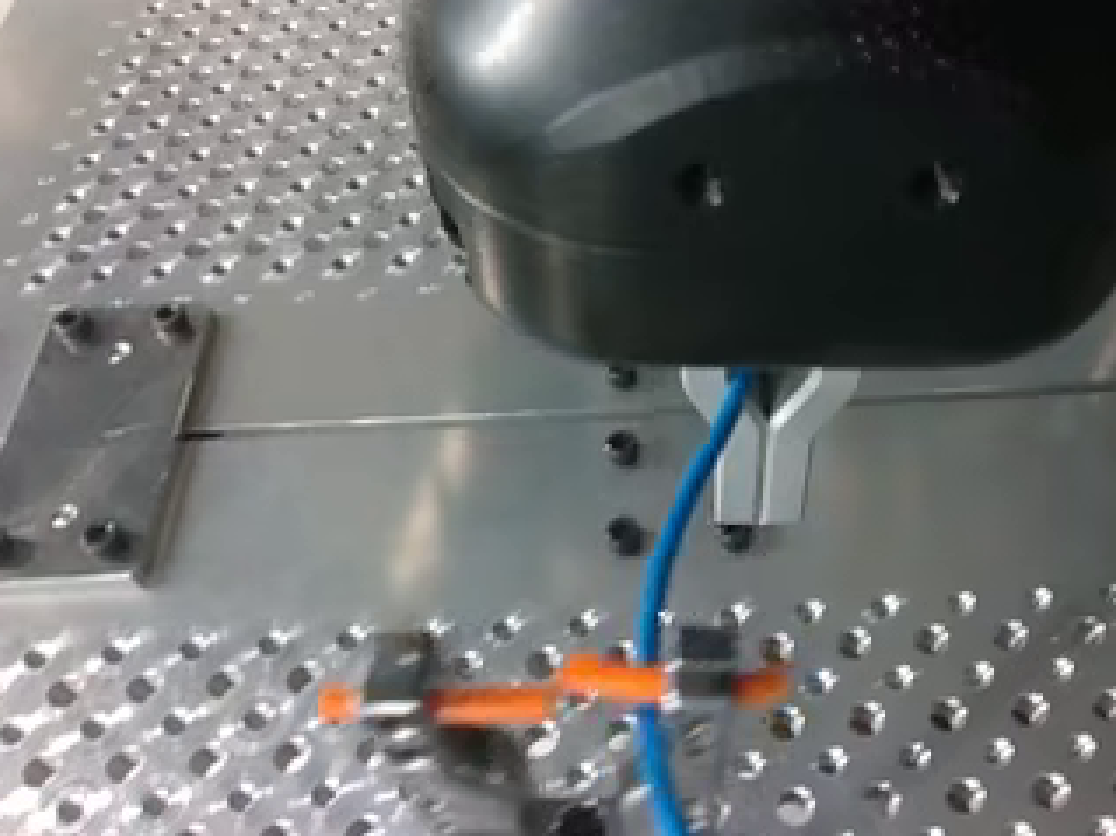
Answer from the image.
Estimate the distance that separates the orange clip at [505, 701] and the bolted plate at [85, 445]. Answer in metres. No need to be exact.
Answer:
0.27 m
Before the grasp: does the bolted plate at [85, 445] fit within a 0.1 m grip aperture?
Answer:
yes
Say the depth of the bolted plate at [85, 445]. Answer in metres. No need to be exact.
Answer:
0.31 m
